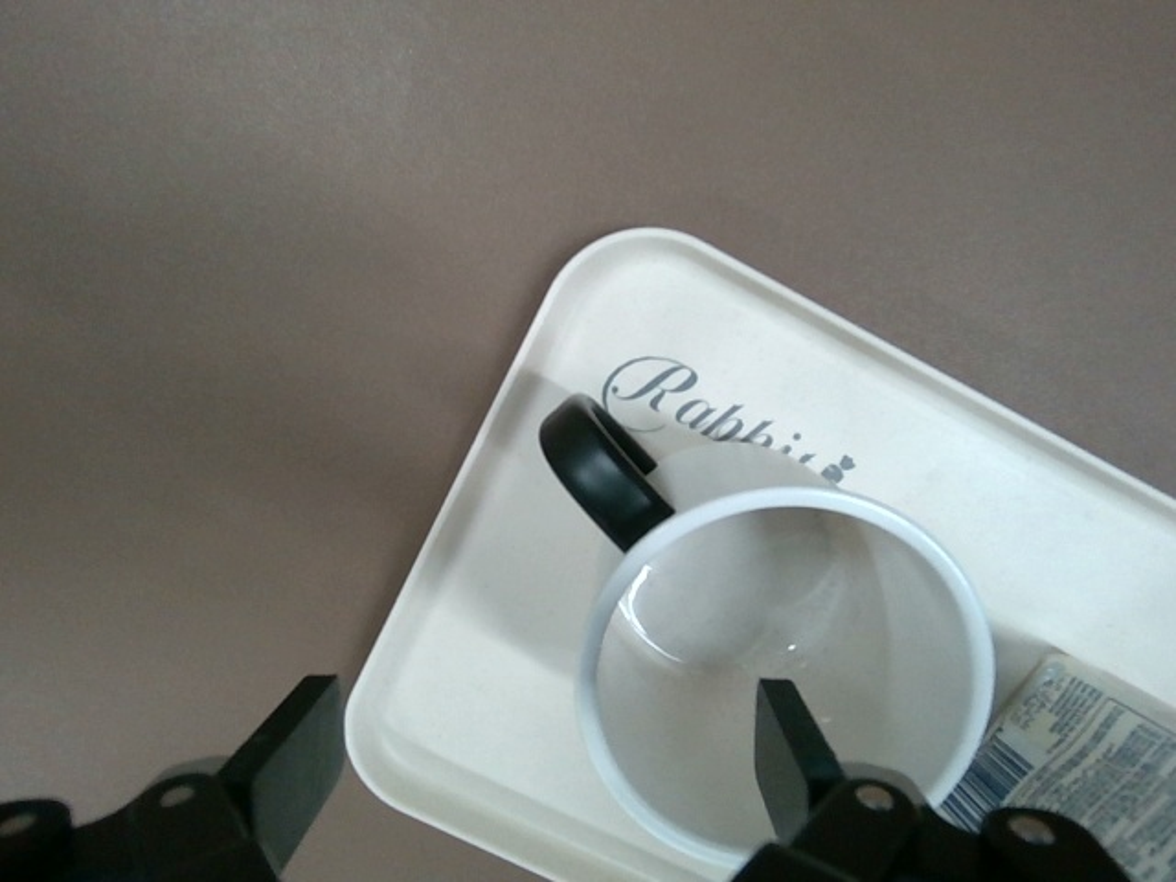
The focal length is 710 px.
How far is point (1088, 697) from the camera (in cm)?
23.0
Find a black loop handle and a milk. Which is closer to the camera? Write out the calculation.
Black loop handle: pixel (598, 463), depth ≈ 16.9 cm
Milk: pixel (1085, 761), depth ≈ 21.7 cm
Depths: 16.9 < 21.7
Closer to the camera: black loop handle
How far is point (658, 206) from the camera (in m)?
0.23
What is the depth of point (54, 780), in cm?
26.1
